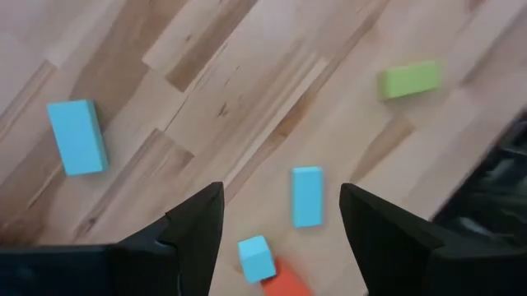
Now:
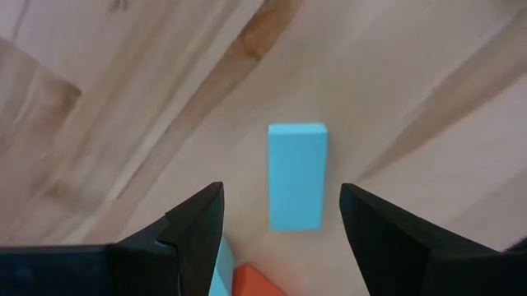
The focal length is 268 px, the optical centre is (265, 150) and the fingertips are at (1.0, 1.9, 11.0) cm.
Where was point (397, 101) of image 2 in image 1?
[352, 153]
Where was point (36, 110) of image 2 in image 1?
[164, 168]
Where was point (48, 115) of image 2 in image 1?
[172, 169]
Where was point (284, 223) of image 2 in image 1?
[304, 221]
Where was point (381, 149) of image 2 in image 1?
[348, 177]
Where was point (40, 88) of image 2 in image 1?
[171, 155]
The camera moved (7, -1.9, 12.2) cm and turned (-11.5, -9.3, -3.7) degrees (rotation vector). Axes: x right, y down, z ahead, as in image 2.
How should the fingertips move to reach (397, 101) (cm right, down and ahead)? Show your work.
Match in image 1: (352, 153)
Lens distortion: small
With the camera's turn undone = (352, 153) rotated by (11.5, 9.3, 3.7) degrees = (407, 104)
Shift in x = 407 − 397 = 10 px
Pixels from centre = 407 − 265 = 142 px
Depth = (focal length × move right − pixels from centre × move ahead) ÷ shift = (268 × 7 − 142 × 12.2) ÷ 10 = (1876 − 1732.4) ÷ 10 = 143.6 ÷ 10 = 14.4 cm
Right of the camera = (x − centre x) × depth ÷ focal length = (397 − 265) × 14.4 ÷ 268 = 7.1 cm
Down from the camera = (y − centre y) × depth ÷ focal length = (101 − 150) × 14.4 ÷ 268 = -2.6 cm
From the fingertips = (right, down, depth) − fingertips = (7.1, -2.6, 14.4) − (1.0, 1.9, 11.0) = (6.1, -4.5, 3.4) cm
If I closed now, would that point be between the fingertips? no
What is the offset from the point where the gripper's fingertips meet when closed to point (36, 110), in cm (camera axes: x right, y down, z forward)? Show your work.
Match in image 1: (164, 168)
Lens distortion: small
With the camera's turn undone = (164, 168) rotated by (11.5, 9.3, 3.7) degrees = (211, 109)
Shift in x = 211 − 36 = 175 px
Pixels from centre = 211 − 265 = -54 px
Depth = (focal length × move right − pixels from centre × move ahead) ÷ shift = (268 × 7 − (-54) × 12.2) ÷ 175 = (1876 − (-658.8)) ÷ 175 = 2534.8 ÷ 175 = 14.5 cm
Right of the camera ≈ -12.6 cm
Down from the camera ≈ -2.2 cm
From the fingertips = (right, down, depth) − fingertips = (-12.6, -2.2, 14.5) − (1.0, 1.9, 11.0) = (-13.6, -4.1, 3.5) cm
If I closed now, would that point be between the fingertips? no
